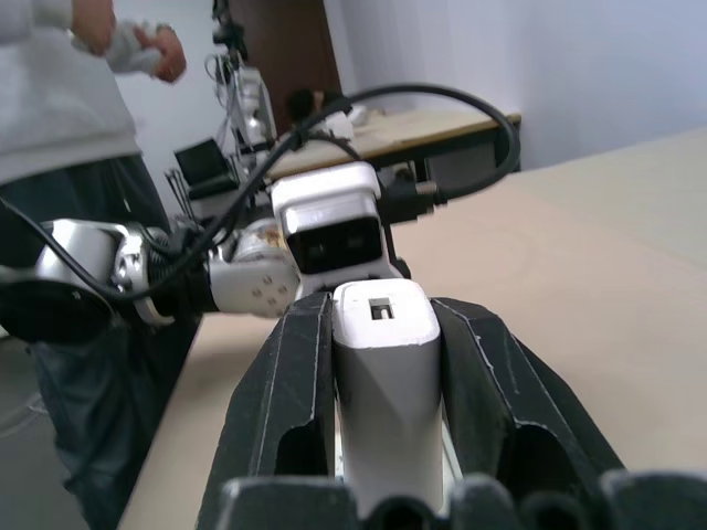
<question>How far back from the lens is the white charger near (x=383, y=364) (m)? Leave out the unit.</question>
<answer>0.082</answer>
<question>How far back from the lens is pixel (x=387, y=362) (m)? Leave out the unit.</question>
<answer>0.082</answer>
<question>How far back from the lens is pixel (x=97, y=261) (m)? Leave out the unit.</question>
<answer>0.287</answer>
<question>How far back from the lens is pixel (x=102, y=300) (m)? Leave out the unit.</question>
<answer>0.277</answer>
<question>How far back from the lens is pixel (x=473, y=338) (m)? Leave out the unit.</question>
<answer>0.073</answer>
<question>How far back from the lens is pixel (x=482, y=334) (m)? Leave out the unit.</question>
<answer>0.073</answer>
